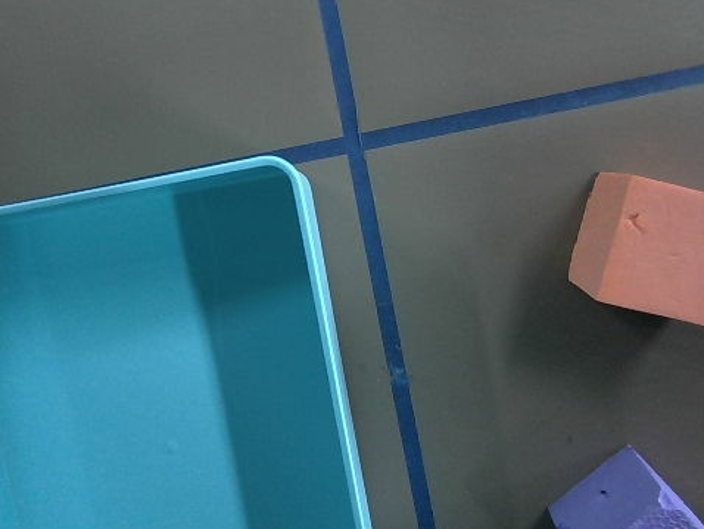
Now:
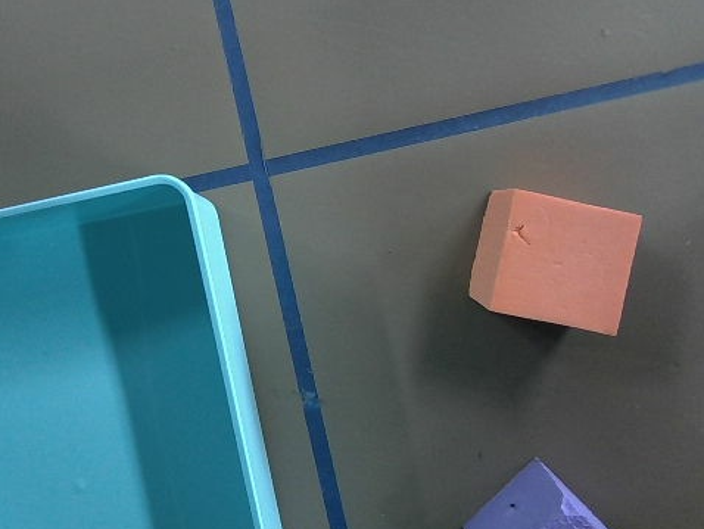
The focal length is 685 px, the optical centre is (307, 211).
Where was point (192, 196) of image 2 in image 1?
[297, 177]
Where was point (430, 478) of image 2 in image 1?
[517, 459]
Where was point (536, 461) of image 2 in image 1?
[629, 449]
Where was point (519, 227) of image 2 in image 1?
[633, 216]
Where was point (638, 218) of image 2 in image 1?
out of view
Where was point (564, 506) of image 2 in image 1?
[661, 499]
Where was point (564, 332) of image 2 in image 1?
[670, 322]
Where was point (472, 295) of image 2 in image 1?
[572, 280]
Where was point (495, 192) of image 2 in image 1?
[602, 174]
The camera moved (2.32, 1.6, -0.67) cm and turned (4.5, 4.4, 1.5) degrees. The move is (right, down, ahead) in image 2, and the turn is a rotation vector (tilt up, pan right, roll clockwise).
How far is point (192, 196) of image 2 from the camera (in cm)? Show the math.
Match in image 1: (297, 177)
Lens distortion: small
Corrected for the turn = (297, 177) rotated by (-4.5, -4.4, -1.5) degrees = (244, 232)
Disparity in x = 244 - 192 = 52 px
Pixels from centre = 244 - 307 = -63 px
Depth = (focal length * move right - pixels from centre * move ahead) / disparity = (685 * 2.32 - (-63) * (-0.67)) / 52 = (1589.2 - 42.21) / 52 = 1546.99 / 52 = 29.7 cm
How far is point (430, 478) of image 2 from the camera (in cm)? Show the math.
Match in image 1: (517, 459)
Lens distortion: small
Corrected for the turn = (517, 459) rotated by (-4.5, -4.4, -1.5) degrees = (473, 511)
Disparity in x = 473 - 430 = 43 px
Pixels from centre = 473 - 307 = 166 px
Depth = (focal length * move right - pixels from centre * move ahead) / disparity = (685 * 2.32 - 166 * (-0.67)) / 43 = (1589.2 - (-111.22)) / 43 = 1700.42 / 43 = 39.5 cm
